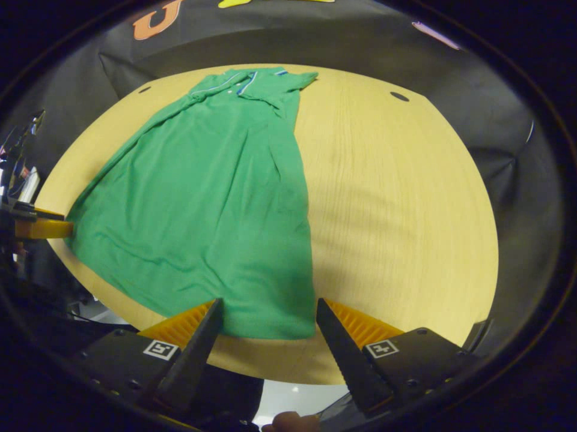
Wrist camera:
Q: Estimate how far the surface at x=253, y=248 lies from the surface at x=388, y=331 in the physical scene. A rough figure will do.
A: 13 cm
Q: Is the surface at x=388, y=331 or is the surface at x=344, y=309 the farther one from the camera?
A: the surface at x=344, y=309
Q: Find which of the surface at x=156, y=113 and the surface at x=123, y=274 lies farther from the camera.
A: the surface at x=156, y=113
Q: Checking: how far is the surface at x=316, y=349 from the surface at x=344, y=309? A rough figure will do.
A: 6 cm
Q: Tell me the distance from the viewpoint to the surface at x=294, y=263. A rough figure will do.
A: 16 cm
